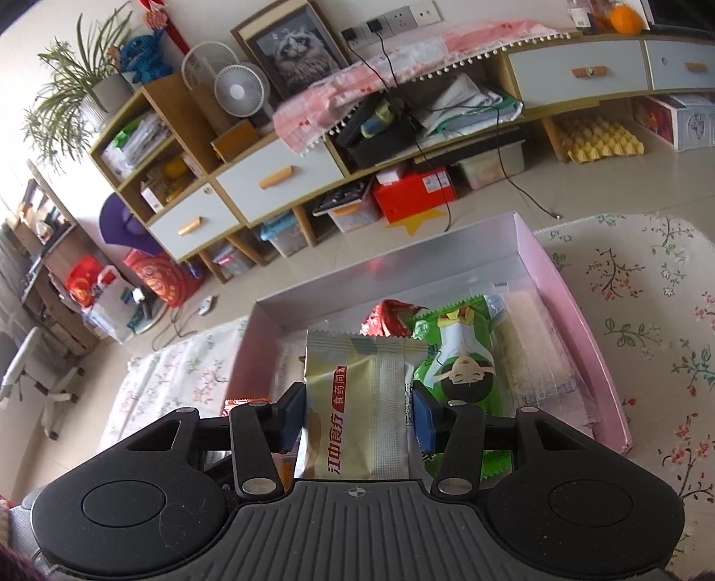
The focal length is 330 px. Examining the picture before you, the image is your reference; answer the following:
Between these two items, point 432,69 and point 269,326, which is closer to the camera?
point 269,326

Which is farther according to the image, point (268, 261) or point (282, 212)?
point (268, 261)

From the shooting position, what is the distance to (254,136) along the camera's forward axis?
34.09 inches

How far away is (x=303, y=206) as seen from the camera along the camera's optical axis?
3.370ft

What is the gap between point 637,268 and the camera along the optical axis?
192 millimetres

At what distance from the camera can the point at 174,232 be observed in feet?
3.50

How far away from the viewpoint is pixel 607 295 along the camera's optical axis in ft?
0.64

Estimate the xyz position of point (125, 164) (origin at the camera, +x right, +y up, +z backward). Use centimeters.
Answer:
(-81.5, 50.6, -87.7)

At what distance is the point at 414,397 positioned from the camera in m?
0.11

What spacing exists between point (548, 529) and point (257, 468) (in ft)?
0.19

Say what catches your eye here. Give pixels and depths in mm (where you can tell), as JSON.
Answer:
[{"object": "box", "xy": [577, 313], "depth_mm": 157}, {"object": "red label", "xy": [339, 391], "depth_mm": 125}, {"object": "clear wafer packet", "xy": [532, 349]}]

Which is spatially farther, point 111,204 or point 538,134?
point 111,204

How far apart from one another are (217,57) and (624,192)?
1.28 meters

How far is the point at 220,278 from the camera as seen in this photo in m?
1.26

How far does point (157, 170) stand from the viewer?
3.330 feet

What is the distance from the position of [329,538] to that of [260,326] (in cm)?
27.2

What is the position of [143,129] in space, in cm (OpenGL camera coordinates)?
(-67.2, 56.0, -77.1)

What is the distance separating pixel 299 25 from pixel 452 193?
0.73 m
